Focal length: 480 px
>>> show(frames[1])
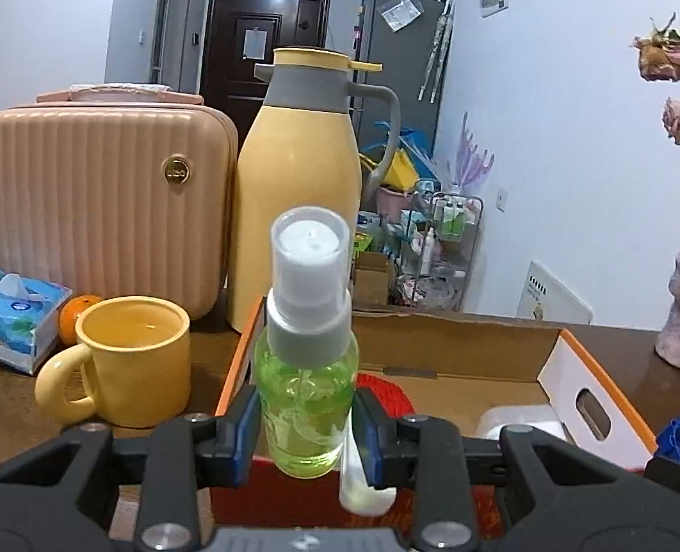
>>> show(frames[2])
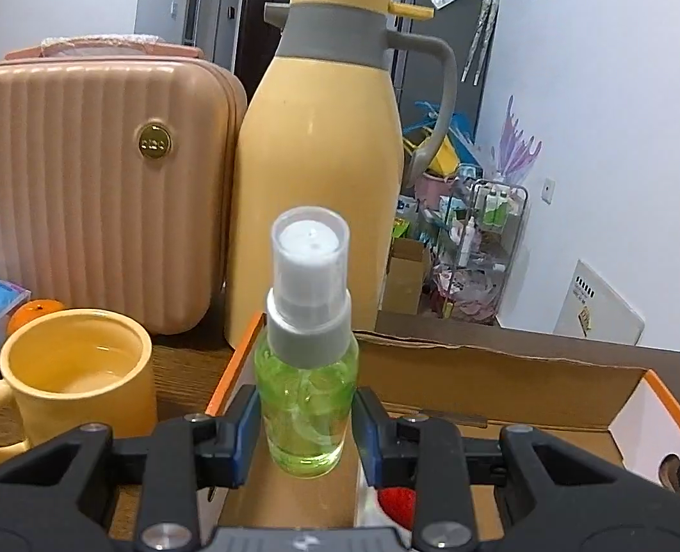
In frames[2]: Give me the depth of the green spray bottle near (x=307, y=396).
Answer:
~12.0 centimeters
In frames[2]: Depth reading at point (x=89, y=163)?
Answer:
~32.3 centimeters
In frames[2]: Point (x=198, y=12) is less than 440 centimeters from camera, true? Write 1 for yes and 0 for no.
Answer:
1
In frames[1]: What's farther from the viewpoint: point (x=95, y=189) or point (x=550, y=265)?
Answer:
point (x=550, y=265)
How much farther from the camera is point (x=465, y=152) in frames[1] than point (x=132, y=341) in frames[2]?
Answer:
207.2 centimeters
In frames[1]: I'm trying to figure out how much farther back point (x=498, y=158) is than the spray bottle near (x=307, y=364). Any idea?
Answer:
~182.8 centimeters
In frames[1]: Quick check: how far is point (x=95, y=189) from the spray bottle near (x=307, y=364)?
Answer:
~41.5 centimeters
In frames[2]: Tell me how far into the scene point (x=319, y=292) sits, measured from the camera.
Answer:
~9.8 centimeters
